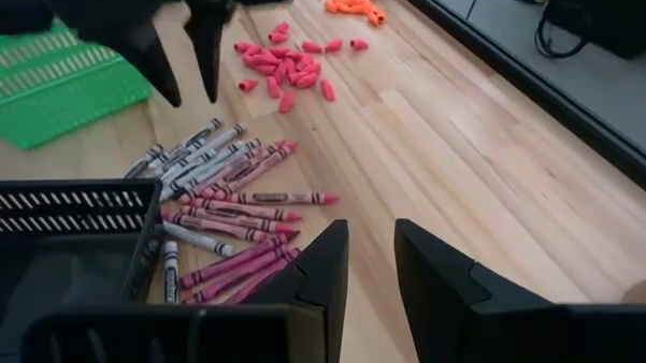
How far left or right should I steer the arm to line up with the green tray at <70, 82> (centimetres)?
Answer:
left: 25.0
how much do we translate the arm in the plane perpendicular to the gripper's axis to target the thin crayon at <218, 267>
(Unit: centimetres)
Answer:
left: 10.0, then down: 9.6
pointing at the black basket at <80, 238>: required horizontal and vertical move
(Unit: centimetres)
Answer:
left: 21.2, then down: 8.5
Looking through the wrist camera, do I go up or down to face the green tray at <70, 82> head-on?
Answer:
up
Given the gripper's current pointing direction, how far ahead of the fingertips is the black basket at <80, 238> (centimetres)? Digits only.
Answer:
13.3
